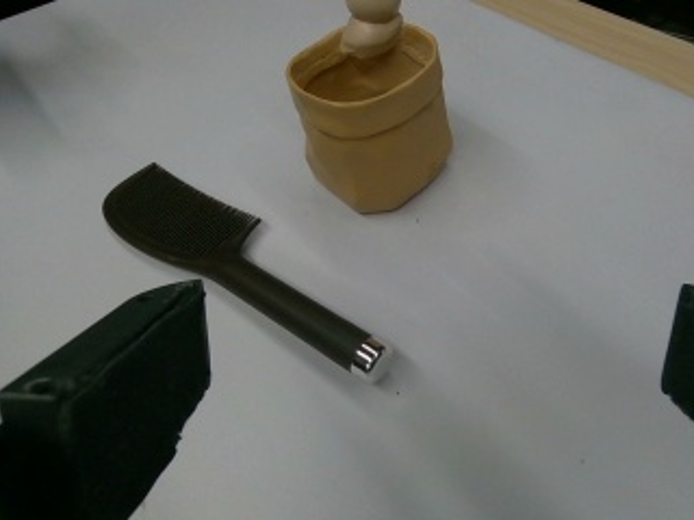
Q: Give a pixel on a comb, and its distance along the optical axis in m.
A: (222, 254), 0.257 meters
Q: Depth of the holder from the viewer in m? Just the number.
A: 0.216
